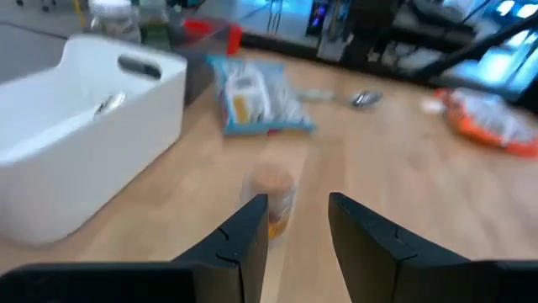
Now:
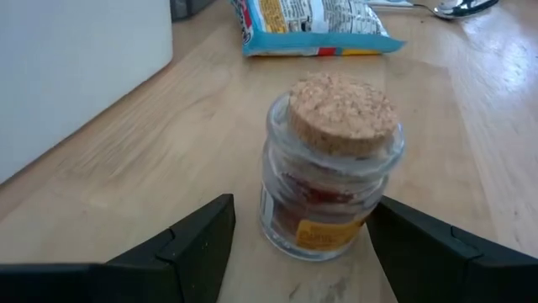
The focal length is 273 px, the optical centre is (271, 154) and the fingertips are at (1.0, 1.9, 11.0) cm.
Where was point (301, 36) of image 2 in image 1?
[256, 125]
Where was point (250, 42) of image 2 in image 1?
[227, 128]
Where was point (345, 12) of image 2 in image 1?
[284, 108]
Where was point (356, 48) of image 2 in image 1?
[290, 128]
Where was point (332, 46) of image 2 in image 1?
[276, 128]
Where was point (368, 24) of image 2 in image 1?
[297, 116]
